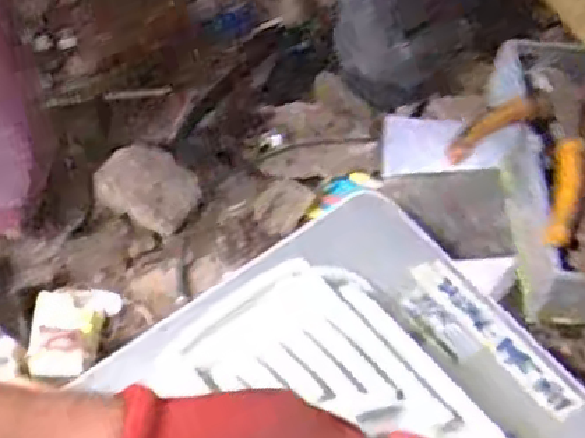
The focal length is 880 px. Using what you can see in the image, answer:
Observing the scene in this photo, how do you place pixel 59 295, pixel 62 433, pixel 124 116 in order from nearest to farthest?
1. pixel 62 433
2. pixel 59 295
3. pixel 124 116

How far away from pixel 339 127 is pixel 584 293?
1.924ft

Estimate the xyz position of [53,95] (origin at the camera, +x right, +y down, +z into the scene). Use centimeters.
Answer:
(-31.0, -16.0, 113.6)

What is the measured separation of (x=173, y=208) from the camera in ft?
3.319

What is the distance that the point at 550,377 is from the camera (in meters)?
0.533

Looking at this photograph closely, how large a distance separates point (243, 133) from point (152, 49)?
0.638ft

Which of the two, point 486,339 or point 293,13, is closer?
point 486,339

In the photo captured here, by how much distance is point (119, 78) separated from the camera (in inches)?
45.45

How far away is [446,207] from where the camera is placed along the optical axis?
2.061ft

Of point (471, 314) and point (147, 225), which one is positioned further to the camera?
point (147, 225)

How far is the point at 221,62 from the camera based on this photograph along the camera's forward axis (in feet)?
3.812

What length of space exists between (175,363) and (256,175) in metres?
0.622

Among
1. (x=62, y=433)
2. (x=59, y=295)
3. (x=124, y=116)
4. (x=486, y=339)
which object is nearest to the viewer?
(x=62, y=433)

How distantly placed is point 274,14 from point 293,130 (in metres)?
0.192

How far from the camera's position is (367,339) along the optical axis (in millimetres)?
486

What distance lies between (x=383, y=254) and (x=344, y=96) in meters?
0.596

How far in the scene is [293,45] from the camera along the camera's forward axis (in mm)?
1198

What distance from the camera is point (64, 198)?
0.968 m

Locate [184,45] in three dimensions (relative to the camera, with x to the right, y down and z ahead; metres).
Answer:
(-0.145, -0.235, 1.182)

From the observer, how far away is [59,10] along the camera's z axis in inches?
49.09

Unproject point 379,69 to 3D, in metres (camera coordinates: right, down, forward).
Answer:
(0.109, -0.190, 1.110)

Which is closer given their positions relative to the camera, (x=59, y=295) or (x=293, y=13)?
(x=59, y=295)

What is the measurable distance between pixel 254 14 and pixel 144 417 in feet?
3.037
